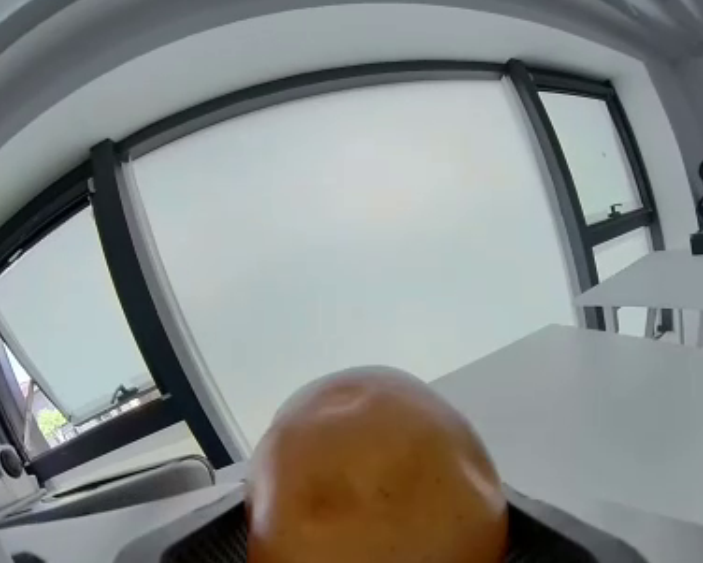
<question>For my depth test, please say which of pixel (219, 461) and pixel (432, 307) is the farther object.</question>
<answer>pixel (432, 307)</answer>
<question>how far away is pixel (373, 204) from pixel (219, 461)</question>
<answer>96.8cm</answer>
<question>quick check: pixel (571, 500) or pixel (477, 197) closer to cam?</question>
<answer>pixel (571, 500)</answer>
<question>Could you tell me how far apart pixel (182, 161) and pixel (477, 197) really are?</question>
<answer>104.5cm</answer>
<question>Where along the depth axis is pixel (373, 204), counting from the camera?</question>
<answer>95.7cm</answer>
<question>Along the viewing direction, how far away is pixel (294, 232)?</question>
<answer>90.5cm</answer>
<question>What's the spatial distance between pixel (571, 500) and pixel (294, 232)?</question>
<answer>90.5cm</answer>
